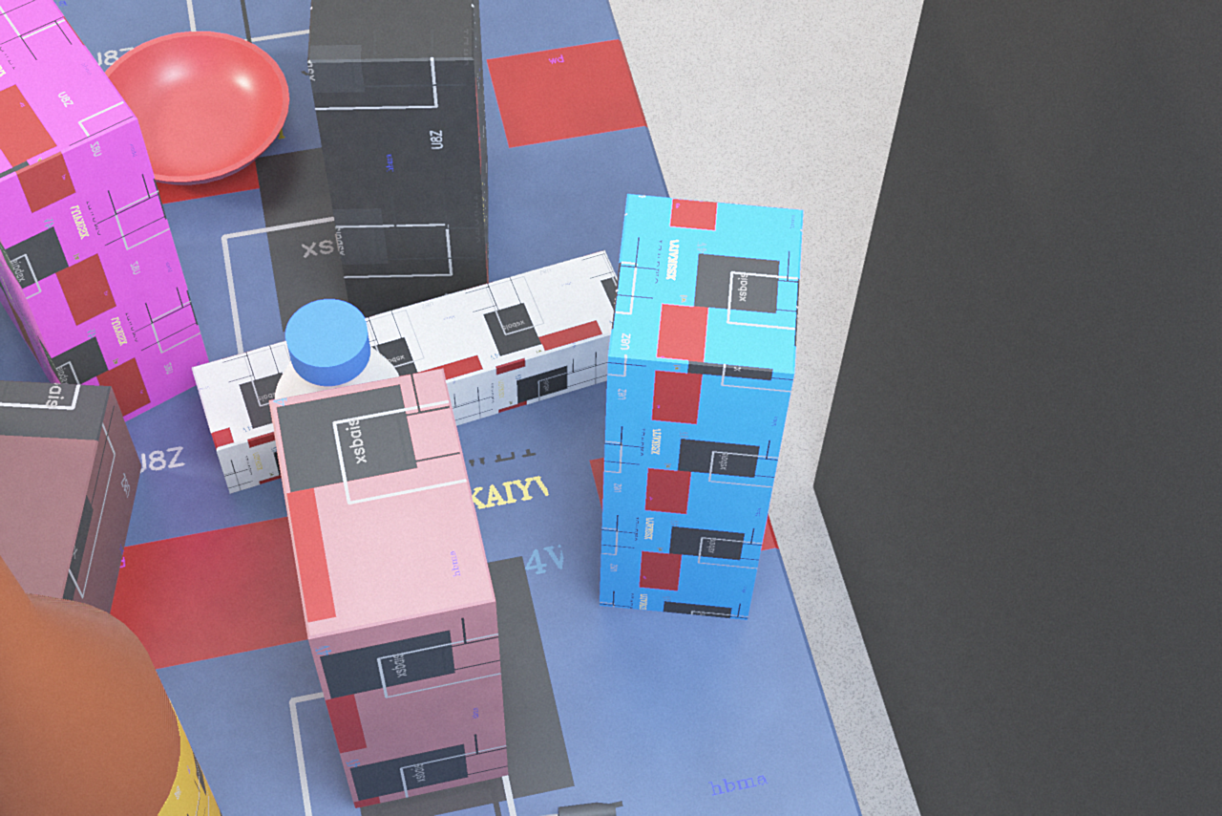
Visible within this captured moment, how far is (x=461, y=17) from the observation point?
724mm

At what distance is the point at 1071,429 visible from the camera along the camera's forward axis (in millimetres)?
1024

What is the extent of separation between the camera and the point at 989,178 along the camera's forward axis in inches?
42.46

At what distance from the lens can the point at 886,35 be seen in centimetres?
193.8

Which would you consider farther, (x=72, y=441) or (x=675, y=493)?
(x=72, y=441)

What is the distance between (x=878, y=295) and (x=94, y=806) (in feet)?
2.96

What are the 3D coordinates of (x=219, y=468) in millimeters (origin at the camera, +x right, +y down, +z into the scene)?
(-172, 27, 807)

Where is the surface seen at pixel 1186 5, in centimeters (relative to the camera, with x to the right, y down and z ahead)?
(25.2, -17.6, 80.7)

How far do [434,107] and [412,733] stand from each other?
24.6cm

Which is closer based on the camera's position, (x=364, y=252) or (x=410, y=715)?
(x=410, y=715)

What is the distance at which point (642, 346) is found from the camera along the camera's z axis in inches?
24.28

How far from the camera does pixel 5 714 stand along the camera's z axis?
501 mm

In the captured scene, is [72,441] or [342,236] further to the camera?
[342,236]

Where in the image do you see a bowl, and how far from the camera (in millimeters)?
(201, 103), 913 millimeters

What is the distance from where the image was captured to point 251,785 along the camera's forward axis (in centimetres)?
73.0

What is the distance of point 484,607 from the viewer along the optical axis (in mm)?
603

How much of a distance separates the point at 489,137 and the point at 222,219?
136 millimetres

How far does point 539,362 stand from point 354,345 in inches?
5.69
